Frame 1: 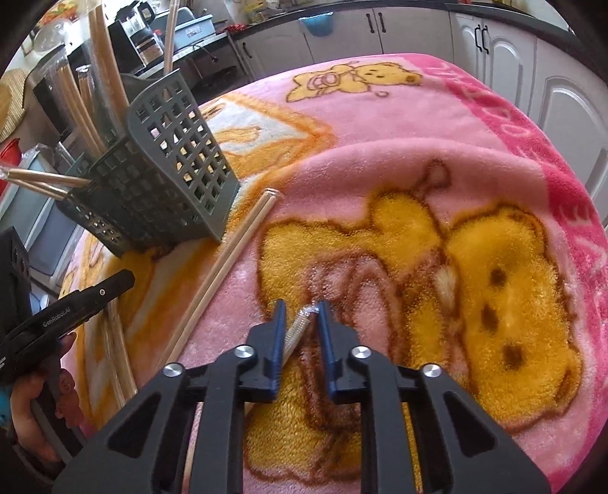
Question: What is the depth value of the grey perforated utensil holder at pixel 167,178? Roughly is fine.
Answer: 120 mm

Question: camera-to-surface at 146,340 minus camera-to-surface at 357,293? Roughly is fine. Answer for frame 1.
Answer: 25 mm

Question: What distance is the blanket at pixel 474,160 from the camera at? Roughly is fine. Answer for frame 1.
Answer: 125 mm

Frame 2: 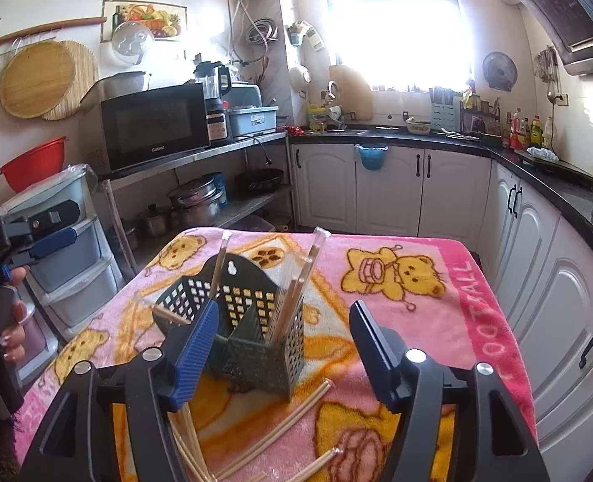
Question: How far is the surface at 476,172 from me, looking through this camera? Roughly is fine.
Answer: 1109 mm

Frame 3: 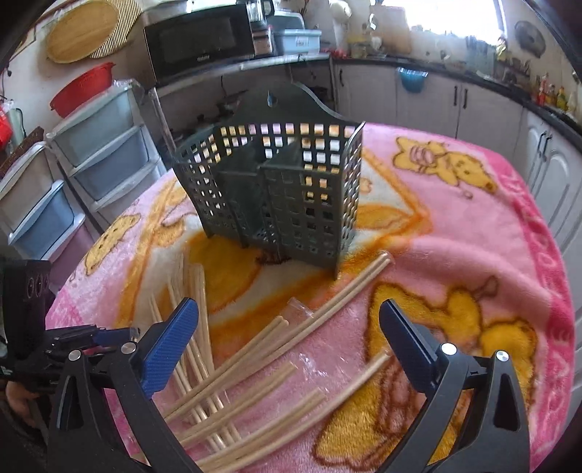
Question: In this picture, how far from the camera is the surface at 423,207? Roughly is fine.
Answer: 249 mm

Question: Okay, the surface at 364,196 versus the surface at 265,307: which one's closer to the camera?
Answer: the surface at 265,307

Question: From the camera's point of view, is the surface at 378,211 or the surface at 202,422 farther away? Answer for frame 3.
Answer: the surface at 378,211

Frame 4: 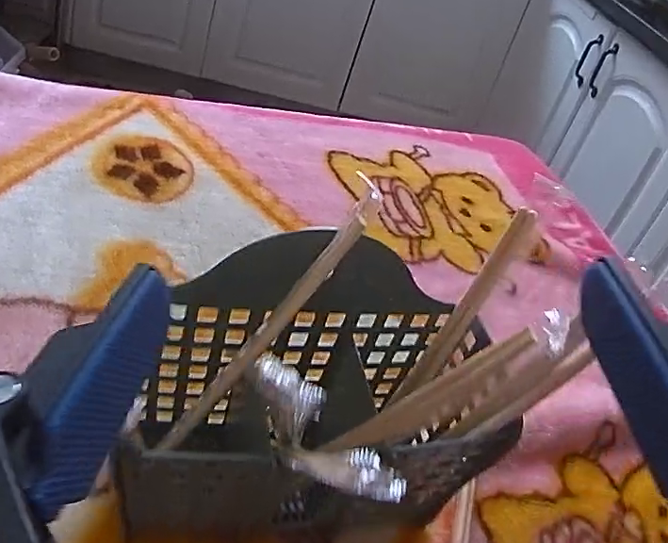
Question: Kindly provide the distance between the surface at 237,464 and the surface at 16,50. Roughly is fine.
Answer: 1201 mm

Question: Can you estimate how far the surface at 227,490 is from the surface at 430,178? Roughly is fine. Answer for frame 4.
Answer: 443 mm

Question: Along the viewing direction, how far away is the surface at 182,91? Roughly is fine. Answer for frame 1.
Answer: 123 mm

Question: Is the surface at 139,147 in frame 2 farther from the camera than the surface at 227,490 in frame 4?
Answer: yes

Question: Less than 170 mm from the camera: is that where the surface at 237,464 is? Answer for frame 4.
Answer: no

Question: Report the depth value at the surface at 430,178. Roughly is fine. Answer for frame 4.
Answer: 607 mm

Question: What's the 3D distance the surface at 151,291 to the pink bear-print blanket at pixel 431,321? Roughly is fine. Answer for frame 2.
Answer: 558 mm

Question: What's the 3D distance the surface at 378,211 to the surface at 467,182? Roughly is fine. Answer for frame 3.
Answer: 197 mm

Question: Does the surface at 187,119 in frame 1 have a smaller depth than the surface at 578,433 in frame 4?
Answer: yes

